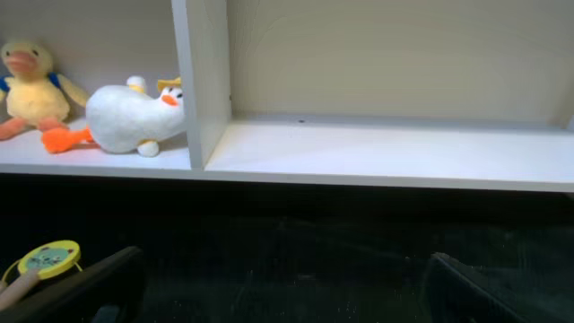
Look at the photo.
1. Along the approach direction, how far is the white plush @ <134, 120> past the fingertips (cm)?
22.7
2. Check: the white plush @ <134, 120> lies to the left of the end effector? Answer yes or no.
yes
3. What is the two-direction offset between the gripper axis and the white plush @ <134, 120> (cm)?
16.9 to the left, then 3.5 down
